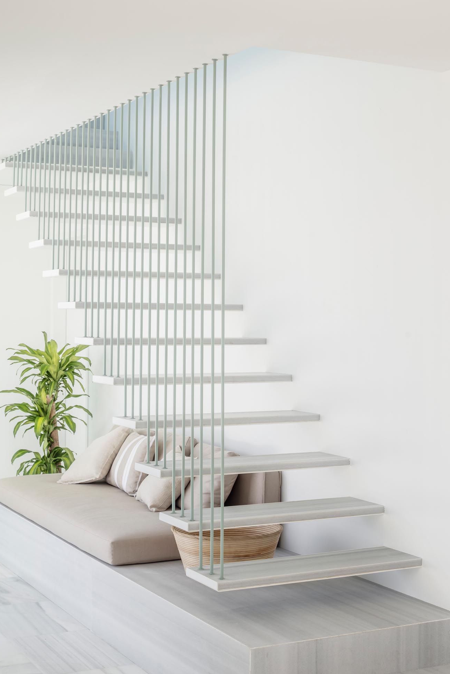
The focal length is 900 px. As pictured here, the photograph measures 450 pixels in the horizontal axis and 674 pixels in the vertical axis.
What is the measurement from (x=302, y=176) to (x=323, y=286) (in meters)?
0.57

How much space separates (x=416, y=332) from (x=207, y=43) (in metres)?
1.32

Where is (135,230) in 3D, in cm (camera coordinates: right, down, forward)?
(-42, -51, 429)

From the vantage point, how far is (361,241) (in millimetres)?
3805

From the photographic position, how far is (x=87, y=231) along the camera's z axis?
4667 millimetres

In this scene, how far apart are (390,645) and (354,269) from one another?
1561mm

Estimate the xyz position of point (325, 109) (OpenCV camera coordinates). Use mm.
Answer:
(455, -1030, 4086)

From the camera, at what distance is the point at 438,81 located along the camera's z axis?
3.39m

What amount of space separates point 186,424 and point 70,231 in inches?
46.3

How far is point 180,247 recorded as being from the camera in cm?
510

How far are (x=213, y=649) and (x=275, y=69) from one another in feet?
9.29

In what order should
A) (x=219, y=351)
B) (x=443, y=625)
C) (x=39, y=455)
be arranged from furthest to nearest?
(x=39, y=455)
(x=219, y=351)
(x=443, y=625)

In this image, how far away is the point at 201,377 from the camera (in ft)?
11.5

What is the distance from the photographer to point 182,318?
537 centimetres

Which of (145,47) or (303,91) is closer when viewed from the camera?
(145,47)

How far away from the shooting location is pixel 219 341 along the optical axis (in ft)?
14.4

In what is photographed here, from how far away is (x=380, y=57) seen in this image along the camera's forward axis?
3195 mm

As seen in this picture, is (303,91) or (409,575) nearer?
(409,575)

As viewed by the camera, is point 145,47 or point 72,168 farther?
point 72,168

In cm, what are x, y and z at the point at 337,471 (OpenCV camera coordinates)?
(50, 60, 395)

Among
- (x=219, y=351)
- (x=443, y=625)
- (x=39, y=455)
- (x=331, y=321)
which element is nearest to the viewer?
(x=443, y=625)

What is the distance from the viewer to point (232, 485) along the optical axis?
4.30m

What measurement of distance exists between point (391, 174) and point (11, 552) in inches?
121
